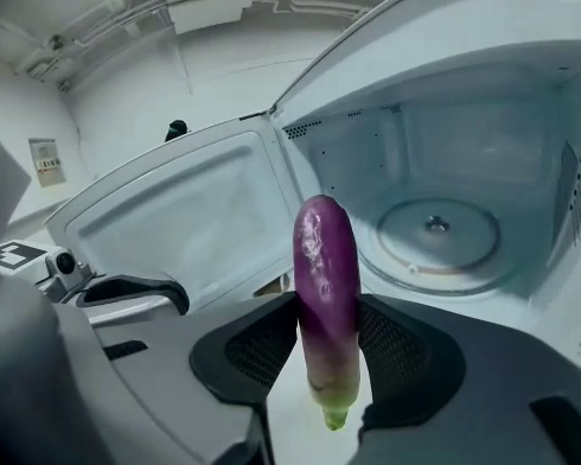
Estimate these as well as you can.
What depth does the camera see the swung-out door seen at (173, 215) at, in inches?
about 8.5 in

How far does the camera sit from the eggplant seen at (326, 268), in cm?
about 9.8 cm

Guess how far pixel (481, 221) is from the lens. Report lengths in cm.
about 15.7 cm

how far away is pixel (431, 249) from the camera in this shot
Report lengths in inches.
about 6.8 in

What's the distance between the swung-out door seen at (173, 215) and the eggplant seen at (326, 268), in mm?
about 209 mm

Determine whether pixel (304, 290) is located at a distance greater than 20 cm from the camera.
nope

